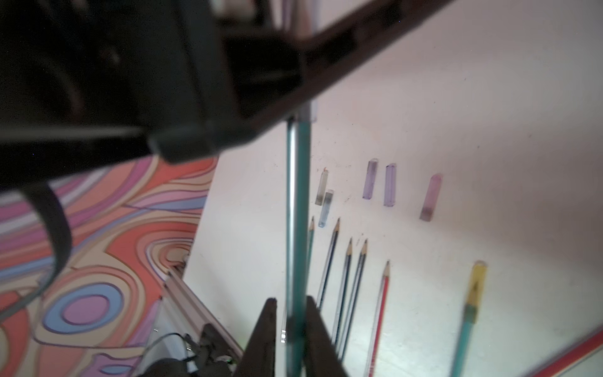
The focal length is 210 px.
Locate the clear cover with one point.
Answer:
(311,112)

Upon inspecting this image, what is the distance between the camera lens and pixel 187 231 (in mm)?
558

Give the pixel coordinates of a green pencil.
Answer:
(297, 209)

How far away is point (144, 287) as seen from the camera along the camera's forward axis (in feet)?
1.686

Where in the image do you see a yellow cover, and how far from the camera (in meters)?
(476, 280), 0.199 meters

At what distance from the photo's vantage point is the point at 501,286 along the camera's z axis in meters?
0.189

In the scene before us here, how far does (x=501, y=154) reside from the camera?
0.691 ft

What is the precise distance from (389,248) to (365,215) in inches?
1.84

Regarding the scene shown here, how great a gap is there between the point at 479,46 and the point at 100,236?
70.1 cm

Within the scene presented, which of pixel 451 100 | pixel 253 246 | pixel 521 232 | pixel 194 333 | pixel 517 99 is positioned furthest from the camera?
pixel 194 333

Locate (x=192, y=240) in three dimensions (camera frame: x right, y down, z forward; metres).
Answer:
(-0.270, 0.132, 0.571)

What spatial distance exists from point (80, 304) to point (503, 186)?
2.383 ft

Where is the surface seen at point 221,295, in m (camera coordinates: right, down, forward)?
(-0.135, 0.193, 0.406)

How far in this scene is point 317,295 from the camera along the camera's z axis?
11.38 inches

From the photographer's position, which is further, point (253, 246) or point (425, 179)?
point (253, 246)

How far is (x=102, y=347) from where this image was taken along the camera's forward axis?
479mm

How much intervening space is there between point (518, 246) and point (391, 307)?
0.128m

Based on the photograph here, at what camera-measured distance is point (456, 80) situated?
0.826 ft

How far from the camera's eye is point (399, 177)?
0.264 meters

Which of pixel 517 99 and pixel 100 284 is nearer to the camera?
pixel 517 99
